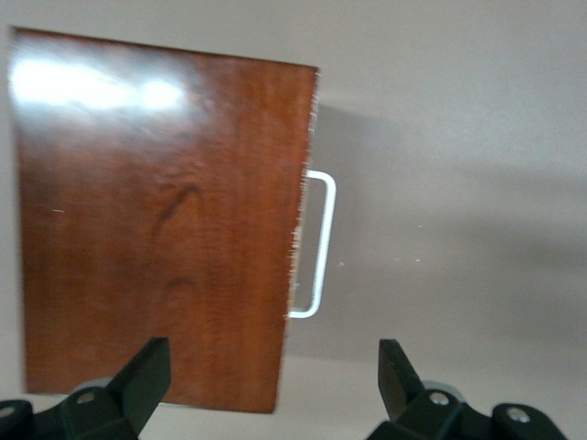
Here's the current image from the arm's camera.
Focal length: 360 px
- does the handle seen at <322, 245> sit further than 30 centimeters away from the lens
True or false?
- True
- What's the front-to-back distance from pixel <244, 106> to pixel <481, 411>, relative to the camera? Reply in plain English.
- Relative to pixel <244, 106>, pixel <481, 411> is further back by 30.5 centimeters.
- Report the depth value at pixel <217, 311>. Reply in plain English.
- The estimated depth of pixel <217, 311> from the camera is 34.3 centimeters.
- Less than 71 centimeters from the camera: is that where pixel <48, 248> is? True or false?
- True
